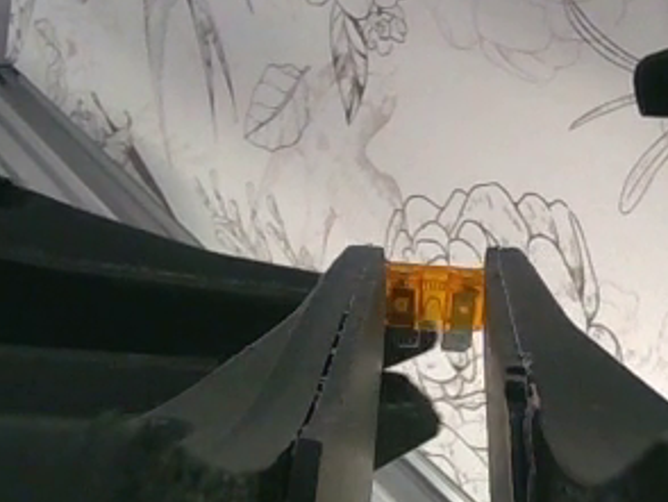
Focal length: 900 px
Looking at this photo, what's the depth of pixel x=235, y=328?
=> 17.1 cm, roughly.
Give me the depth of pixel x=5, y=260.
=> Roughly 16.2 cm from the viewpoint.
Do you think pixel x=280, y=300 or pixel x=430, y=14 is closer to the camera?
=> Pixel x=280, y=300, it seems.
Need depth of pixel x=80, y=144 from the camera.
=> Depth: 58.8 cm.
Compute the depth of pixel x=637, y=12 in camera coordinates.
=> Pixel x=637, y=12 sits about 26.8 cm away.
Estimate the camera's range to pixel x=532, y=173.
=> Looks like 31.1 cm.
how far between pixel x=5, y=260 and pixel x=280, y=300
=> I'd say 4.8 cm.
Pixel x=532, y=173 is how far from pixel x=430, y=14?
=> About 7.6 cm, straight-line.
